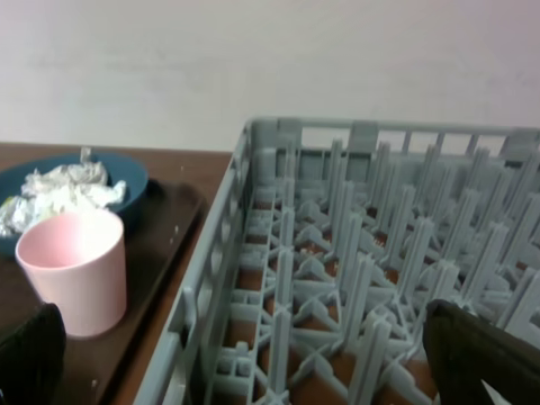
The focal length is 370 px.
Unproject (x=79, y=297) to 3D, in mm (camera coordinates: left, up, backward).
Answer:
(137, -68, -250)

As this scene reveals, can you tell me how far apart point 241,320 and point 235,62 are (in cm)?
39.7

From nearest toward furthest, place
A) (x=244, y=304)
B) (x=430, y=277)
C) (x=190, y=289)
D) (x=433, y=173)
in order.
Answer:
1. (x=190, y=289)
2. (x=244, y=304)
3. (x=430, y=277)
4. (x=433, y=173)

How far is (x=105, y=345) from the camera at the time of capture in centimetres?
27.6

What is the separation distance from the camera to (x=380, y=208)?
1.372 feet

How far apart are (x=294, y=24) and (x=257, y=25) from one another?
2.08 inches

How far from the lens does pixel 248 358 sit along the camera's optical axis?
0.263m

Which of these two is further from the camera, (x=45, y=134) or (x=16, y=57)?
(x=45, y=134)

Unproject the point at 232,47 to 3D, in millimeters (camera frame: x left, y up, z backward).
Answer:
(57, 230, -538)

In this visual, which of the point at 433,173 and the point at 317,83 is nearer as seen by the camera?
the point at 433,173

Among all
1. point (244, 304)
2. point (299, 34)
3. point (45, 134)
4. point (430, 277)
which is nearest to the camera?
point (244, 304)

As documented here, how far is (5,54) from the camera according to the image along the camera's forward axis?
55.3 centimetres

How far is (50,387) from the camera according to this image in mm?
85

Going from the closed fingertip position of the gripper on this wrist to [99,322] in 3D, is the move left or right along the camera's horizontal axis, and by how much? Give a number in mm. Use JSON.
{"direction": "left", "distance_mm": 125}

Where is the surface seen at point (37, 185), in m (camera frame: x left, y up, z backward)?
(0.280, 0.021, -0.414)

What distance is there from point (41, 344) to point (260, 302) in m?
0.238

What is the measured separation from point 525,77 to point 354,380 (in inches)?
20.69

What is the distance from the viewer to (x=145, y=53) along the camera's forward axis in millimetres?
545

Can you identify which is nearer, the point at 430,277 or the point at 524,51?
the point at 430,277

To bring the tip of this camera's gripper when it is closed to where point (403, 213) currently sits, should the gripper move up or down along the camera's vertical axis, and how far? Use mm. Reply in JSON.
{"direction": "up", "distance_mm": 24}

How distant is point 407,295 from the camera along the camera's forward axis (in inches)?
12.61

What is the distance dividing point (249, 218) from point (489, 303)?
0.774ft

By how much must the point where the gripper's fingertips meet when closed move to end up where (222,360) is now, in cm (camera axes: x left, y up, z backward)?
(2.5, -7.9, -16.4)

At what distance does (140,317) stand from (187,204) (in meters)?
0.191

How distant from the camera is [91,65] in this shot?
55.8 cm

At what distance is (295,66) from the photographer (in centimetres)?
55.0

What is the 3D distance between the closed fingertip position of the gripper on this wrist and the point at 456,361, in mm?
52
